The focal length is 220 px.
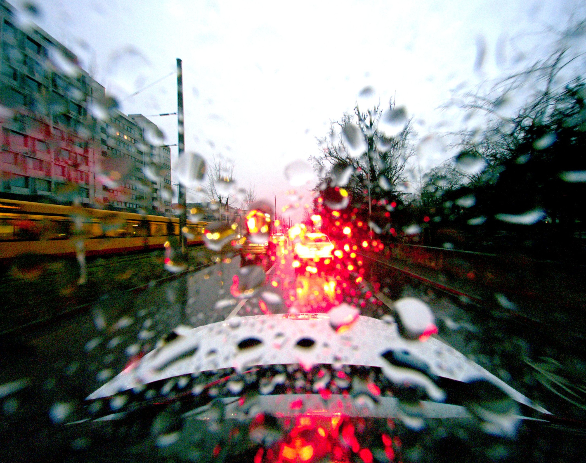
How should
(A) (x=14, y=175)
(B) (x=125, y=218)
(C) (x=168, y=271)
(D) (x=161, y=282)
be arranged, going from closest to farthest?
(D) (x=161, y=282), (C) (x=168, y=271), (B) (x=125, y=218), (A) (x=14, y=175)

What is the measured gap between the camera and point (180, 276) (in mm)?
7825

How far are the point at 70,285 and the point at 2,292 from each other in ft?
5.56

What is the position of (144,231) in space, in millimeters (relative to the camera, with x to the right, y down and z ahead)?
(-11757, 95, 16840)

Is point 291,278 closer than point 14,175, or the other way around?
point 291,278

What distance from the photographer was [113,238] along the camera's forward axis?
46.2ft

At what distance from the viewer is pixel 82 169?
19.8ft

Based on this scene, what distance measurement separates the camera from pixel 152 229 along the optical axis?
1769 cm

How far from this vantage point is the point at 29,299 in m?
4.95

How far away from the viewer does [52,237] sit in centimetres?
1055

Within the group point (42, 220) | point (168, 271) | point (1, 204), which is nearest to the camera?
point (168, 271)

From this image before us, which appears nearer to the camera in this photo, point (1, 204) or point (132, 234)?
point (1, 204)

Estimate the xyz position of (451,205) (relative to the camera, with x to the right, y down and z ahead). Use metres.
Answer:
(7.13, -1.12, 10.11)

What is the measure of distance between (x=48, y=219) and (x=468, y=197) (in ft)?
62.8

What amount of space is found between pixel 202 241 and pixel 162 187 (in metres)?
60.8

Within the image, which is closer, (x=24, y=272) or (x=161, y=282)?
(x=161, y=282)

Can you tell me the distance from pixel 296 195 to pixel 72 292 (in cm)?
6298

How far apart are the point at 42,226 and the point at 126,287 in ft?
27.7

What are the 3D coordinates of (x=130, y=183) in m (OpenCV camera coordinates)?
(-48.55, -13.49, 63.70)

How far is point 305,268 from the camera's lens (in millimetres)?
9204

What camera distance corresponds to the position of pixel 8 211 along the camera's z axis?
29.2 feet

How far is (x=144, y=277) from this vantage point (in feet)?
22.6

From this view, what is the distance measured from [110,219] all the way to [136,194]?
6424cm
